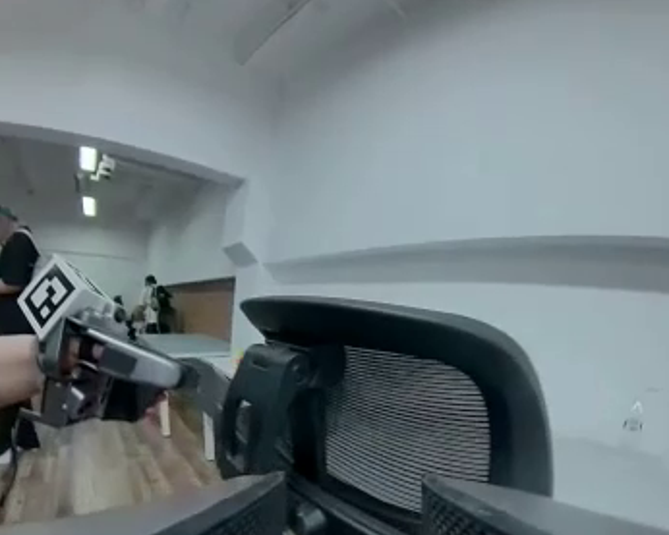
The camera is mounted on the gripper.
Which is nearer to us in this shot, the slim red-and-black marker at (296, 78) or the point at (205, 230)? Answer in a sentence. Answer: I can't tell, because I don't see any slim red-and-black marker.
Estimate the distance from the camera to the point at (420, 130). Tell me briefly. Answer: The point at (420, 130) is at a depth of 139 cm.
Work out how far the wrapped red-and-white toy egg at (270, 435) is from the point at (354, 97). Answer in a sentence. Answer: There isn't a wrapped red-and-white toy egg in this view.
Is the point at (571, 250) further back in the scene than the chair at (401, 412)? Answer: yes
